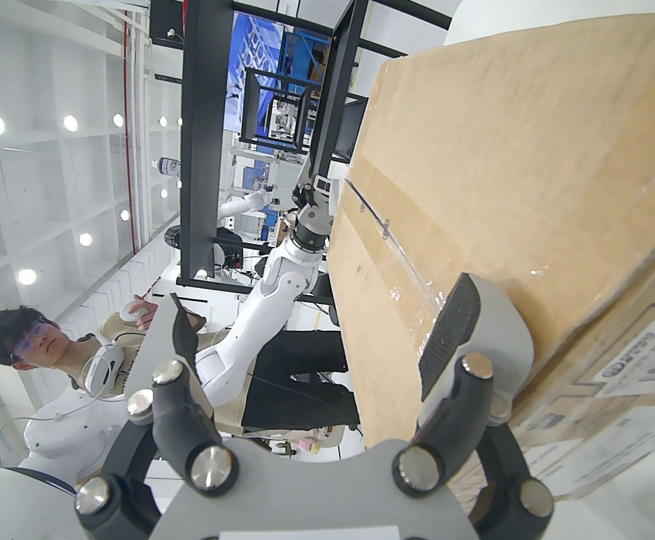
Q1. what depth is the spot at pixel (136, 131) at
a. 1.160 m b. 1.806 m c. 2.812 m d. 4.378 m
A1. d.

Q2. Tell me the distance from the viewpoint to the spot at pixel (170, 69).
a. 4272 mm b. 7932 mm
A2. a.

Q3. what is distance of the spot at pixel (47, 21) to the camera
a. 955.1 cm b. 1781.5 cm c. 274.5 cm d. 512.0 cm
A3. c.

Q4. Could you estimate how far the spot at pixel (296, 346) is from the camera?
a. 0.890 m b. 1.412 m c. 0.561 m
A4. a.

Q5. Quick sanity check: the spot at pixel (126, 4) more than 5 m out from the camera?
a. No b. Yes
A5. a.

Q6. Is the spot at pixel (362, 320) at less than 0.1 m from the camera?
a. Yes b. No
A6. b.

